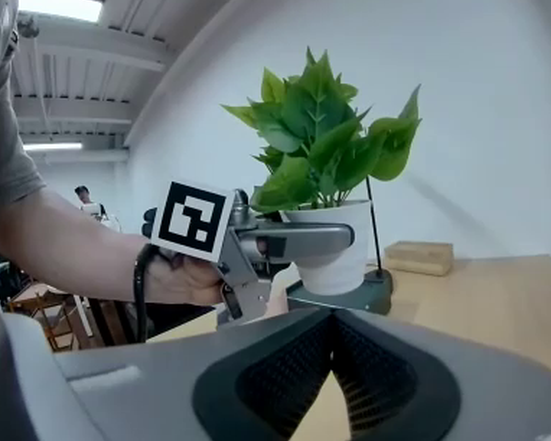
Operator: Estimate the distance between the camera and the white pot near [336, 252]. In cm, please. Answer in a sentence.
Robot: It's about 19.3 centimeters away.
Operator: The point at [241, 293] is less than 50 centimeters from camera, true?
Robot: yep
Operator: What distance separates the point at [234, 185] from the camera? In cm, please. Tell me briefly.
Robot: Around 147.5 centimeters.
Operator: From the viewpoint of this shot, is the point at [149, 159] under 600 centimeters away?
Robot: yep
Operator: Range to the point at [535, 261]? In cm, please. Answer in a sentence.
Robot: Its depth is about 35.9 centimeters.
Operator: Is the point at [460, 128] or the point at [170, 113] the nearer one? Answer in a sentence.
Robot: The point at [460, 128] is closer to the camera.
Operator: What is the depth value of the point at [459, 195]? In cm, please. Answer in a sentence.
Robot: It's about 56.6 centimeters away.
